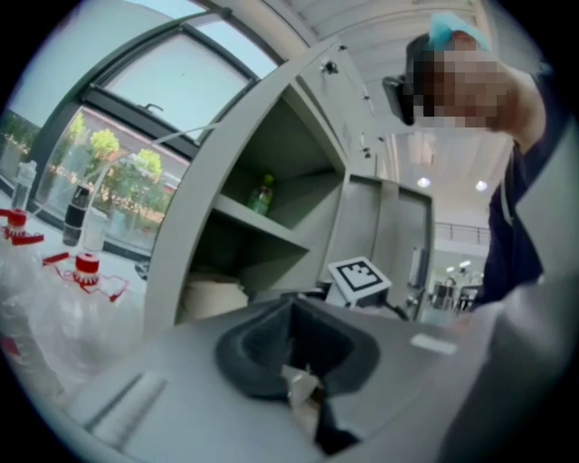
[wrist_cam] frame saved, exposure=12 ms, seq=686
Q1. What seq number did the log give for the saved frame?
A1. seq 686

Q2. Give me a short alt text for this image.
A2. Fisheye view of a grey cabinet by a window

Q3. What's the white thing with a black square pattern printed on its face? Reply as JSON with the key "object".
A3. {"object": "fiducial marker"}

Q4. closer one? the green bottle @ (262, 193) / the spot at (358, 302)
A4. spot at (358, 302)

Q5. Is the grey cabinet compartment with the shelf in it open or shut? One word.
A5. Open

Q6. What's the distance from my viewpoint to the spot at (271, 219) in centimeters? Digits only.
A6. 47.4

